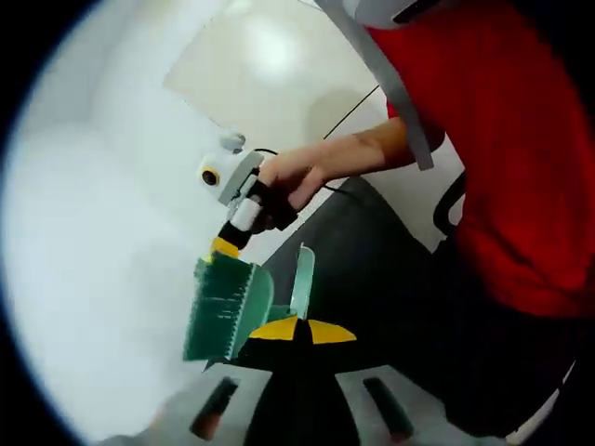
**please estimate depth for the spot at pixel column 425, row 231**
The depth is 71.4cm.

**How much is the distance from the spot at pixel column 325, row 107 to the spot at pixel column 145, row 197?**
Just about 91.3cm.

**is the spot at pixel column 256, row 215 more distant from the lens than the spot at pixel column 257, row 62**
no

**Is it the spot at pixel column 325, row 107 or the spot at pixel column 165, row 222 that's farther from the camera?**
It's the spot at pixel column 165, row 222.

**At what distance from the camera does the spot at pixel column 279, row 125 appear?**
It's about 59.3cm away.

**What depth does the camera see the spot at pixel column 145, row 197 at?**
About 73.0cm from the camera.

